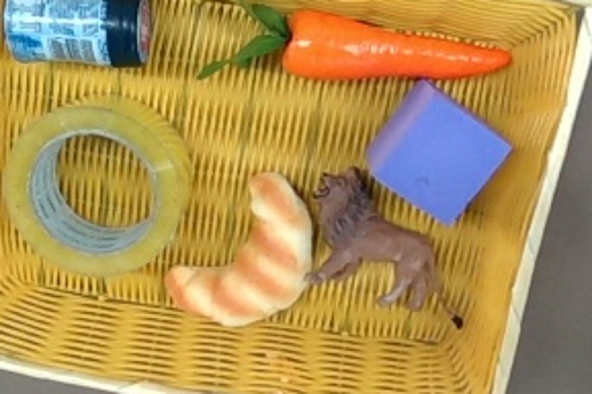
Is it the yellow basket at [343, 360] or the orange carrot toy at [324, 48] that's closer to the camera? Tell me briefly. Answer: The closer one is the orange carrot toy.
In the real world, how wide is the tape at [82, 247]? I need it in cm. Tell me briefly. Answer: It measures about 11.5 centimeters.
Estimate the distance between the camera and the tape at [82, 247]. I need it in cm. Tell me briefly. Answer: It's roughly 51.5 centimeters from the lens.
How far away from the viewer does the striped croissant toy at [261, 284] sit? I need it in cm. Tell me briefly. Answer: 53.0 centimeters from the camera.
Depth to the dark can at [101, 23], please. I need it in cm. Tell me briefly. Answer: Depth: 46.2 centimeters.
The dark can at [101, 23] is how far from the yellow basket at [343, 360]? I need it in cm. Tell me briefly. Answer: Just about 27.4 centimeters.
